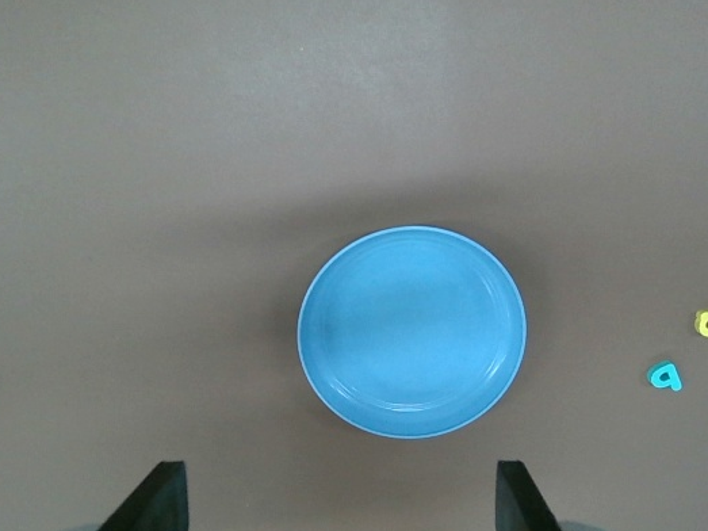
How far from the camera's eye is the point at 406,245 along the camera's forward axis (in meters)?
0.451

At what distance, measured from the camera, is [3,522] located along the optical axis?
1.724 feet

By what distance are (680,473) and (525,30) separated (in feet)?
1.485

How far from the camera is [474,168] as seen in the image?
0.440 metres

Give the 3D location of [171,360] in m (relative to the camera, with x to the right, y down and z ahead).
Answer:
(-0.166, 0.087, 0.483)

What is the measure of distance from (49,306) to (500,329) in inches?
15.73

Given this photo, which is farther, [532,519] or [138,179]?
[138,179]

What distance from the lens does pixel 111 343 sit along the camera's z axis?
18.89 inches

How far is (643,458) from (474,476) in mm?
171

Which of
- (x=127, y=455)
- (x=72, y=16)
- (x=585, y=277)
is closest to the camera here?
(x=72, y=16)

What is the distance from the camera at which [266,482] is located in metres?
0.514

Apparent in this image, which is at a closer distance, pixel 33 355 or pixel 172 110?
pixel 172 110

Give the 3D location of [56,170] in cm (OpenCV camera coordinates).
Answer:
(-24.6, -7.9, 44.3)

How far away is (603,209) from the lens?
0.447 meters

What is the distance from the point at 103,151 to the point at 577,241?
1.342ft

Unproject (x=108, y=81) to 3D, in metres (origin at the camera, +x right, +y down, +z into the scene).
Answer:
(-0.194, -0.146, 0.425)

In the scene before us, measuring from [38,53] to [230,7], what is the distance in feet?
0.510

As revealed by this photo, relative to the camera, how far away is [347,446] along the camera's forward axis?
1.652 ft

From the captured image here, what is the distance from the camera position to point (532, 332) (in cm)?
47.4

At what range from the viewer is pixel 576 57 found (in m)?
0.417

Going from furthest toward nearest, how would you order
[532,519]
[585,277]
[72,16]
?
[585,277] → [72,16] → [532,519]

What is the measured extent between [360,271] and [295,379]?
12.1 cm

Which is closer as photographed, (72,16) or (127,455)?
(72,16)
